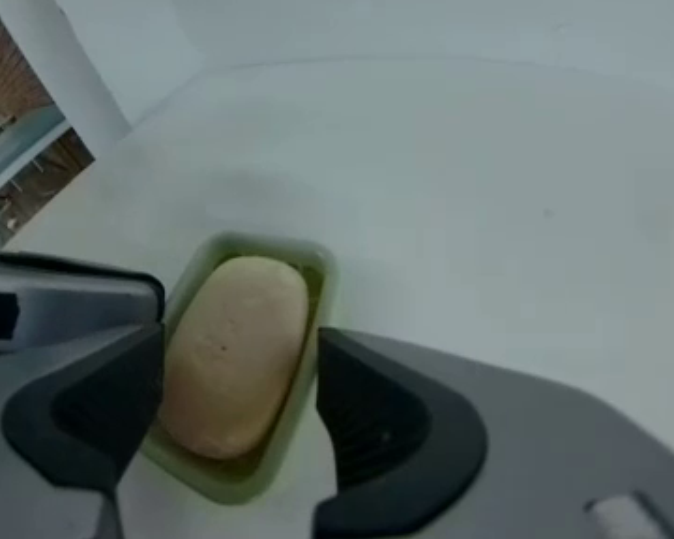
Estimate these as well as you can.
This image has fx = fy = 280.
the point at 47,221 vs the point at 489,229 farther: the point at 47,221
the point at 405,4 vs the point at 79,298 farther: the point at 405,4
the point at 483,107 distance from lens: 239 mm
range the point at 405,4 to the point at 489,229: 272 mm
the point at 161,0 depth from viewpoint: 264 mm
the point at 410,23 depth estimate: 264 mm
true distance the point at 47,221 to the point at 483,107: 507 mm
